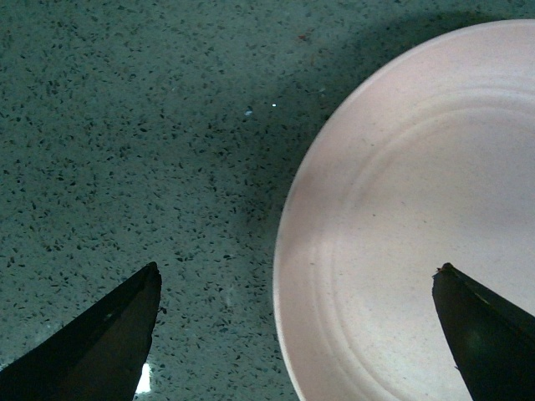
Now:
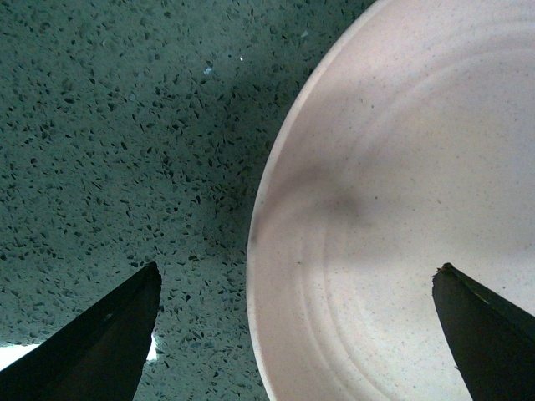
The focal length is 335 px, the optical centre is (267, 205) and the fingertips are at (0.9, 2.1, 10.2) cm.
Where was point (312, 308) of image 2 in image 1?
[321, 302]
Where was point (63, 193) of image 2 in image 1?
[131, 199]
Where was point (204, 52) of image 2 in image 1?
[246, 99]
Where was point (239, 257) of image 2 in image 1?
[263, 258]
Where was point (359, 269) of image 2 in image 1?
[359, 272]
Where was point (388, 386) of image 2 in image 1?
[382, 375]
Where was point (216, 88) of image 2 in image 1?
[253, 126]
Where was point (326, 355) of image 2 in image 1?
[331, 343]
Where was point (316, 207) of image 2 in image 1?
[327, 220]
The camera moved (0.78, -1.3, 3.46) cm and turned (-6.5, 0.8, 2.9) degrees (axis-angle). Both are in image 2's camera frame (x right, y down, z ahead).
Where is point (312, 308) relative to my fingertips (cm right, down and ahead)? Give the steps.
In image 1: (321, 302)
Lens distortion: small
Without the rotation = (321, 302) rotated by (6.5, -0.8, -2.9) degrees = (319, 259)
Parallax in y = 259 - 308 = -49 px
Pixels from centre = 259 - 205 = 54 px
Depth = (focal length * move down - pixels from centre * move ahead) / parallax = (335 * (-1.3) - 54 * 3.46) / (-49) = (-435.5 - 186.84) / (-49) = -622.34 / (-49) = 12.7 cm
Right of the camera = (x - centre x) * depth / focal length = (312 - 267) * 12.7 / 335 = 1.7 cm
Down from the camera = (y - centre y) * depth / focal length = (308 - 205) * 12.7 / 335 = 3.9 cm
Offset = (right, down, depth) - fingertips = (1.7, 3.9, 12.7) - (0.9, 2.1, 10.2) = (0.8, 1.8, 2.5) cm
Between the fingers? no
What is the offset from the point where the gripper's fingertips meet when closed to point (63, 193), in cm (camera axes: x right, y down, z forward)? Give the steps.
In image 1: (131, 199)
Lens distortion: small
Without the rotation = (131, 199) rotated by (6.5, -0.8, -2.9) degrees = (123, 168)
Parallax in x = 123 - 63 = 60 px
Pixels from centre = 123 - 267 = -144 px
Depth = (focal length * move right - pixels from centre * move ahead) / parallax = (335 * 0.78 - (-144) * 3.46) / 60 = (261.3 - (-498.24)) / 60 = 759.54 / 60 = 12.7 cm
Right of the camera = (x - centre x) * depth / focal length = (63 - 267) * 12.7 / 335 = -7.7 cm
Down from the camera = (y - centre y) * depth / focal length = (193 - 205) * 12.7 / 335 = -0.5 cm
Offset = (right, down, depth) - fingertips = (-7.7, -0.5, 12.7) - (0.9, 2.1, 10.2) = (-8.6, -2.6, 2.5) cm
Between the fingers? no
